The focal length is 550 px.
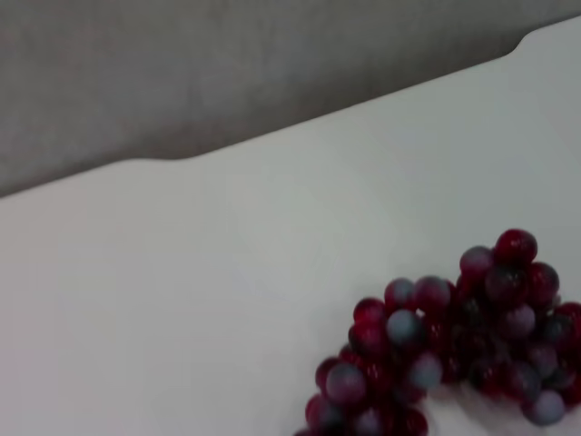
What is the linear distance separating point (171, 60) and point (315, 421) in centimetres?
29.6

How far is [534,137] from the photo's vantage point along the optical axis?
436mm

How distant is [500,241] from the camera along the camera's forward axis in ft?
0.888

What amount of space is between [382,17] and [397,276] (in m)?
0.250

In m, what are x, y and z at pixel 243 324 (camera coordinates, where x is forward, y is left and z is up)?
(0.338, 0.025, -0.064)

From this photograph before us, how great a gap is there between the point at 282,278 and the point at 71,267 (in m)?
0.148

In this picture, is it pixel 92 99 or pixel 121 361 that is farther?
pixel 92 99

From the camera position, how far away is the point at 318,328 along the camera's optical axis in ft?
1.085

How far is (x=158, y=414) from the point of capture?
0.303 meters

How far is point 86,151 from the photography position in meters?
0.451

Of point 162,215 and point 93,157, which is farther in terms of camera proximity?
point 93,157

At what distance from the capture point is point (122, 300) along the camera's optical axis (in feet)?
1.182

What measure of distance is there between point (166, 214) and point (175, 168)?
1.98 inches

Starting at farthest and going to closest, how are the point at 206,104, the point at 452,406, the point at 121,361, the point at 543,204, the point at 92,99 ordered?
the point at 206,104
the point at 92,99
the point at 543,204
the point at 121,361
the point at 452,406

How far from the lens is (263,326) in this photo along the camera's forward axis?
0.335m

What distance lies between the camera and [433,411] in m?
0.288

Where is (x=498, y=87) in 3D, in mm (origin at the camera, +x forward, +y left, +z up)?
(484, -186, 115)

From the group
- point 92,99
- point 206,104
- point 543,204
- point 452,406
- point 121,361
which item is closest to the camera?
point 452,406

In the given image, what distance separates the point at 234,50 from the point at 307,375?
0.268 metres

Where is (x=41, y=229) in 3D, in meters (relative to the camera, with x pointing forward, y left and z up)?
(0.412, 0.179, -0.007)

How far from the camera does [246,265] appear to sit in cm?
37.0

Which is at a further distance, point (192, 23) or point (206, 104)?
point (206, 104)

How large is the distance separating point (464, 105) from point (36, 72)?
1.099ft
